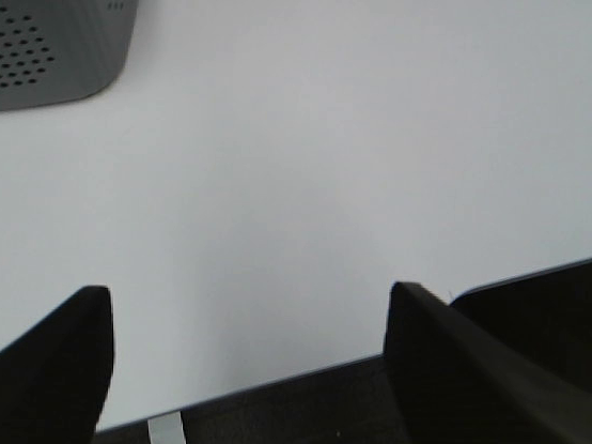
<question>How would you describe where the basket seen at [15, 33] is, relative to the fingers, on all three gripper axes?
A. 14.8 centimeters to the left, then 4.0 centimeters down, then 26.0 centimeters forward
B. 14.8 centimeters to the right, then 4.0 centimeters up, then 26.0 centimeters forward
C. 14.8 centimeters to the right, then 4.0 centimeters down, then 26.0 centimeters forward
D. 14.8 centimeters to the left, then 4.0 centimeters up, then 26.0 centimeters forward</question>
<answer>D. 14.8 centimeters to the left, then 4.0 centimeters up, then 26.0 centimeters forward</answer>
